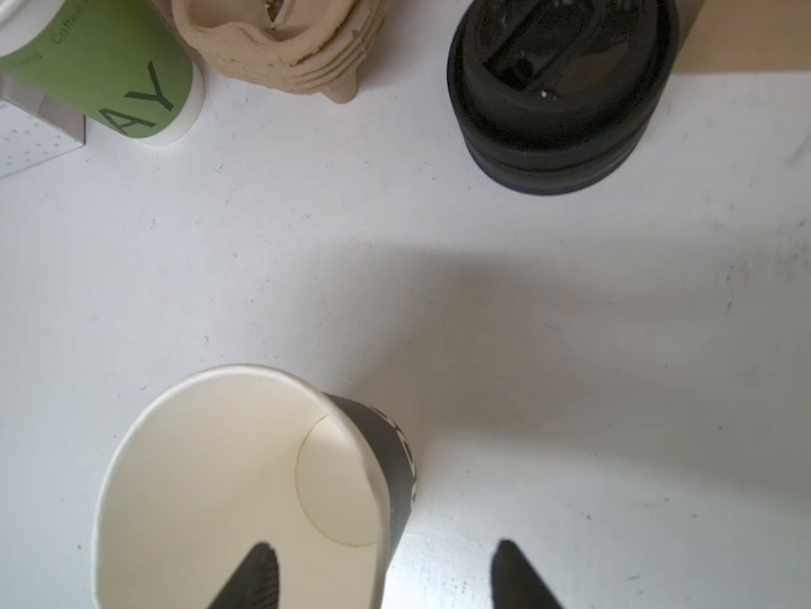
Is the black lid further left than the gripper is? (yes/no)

no

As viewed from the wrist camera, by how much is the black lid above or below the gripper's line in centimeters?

9.9 centimetres up

